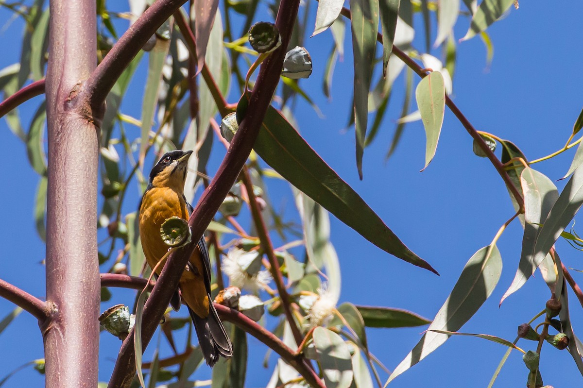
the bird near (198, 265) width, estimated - 4.3 centimeters
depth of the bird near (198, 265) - 77.0 centimeters
